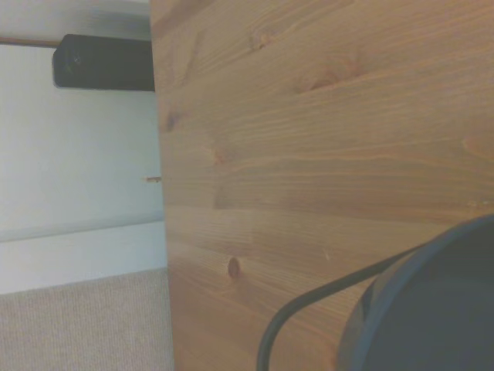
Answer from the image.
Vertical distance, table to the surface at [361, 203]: 0.0 inches
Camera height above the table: 8.9 inches
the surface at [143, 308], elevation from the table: 1.0 inches
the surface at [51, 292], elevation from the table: 5.4 inches
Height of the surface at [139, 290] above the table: 1.1 inches
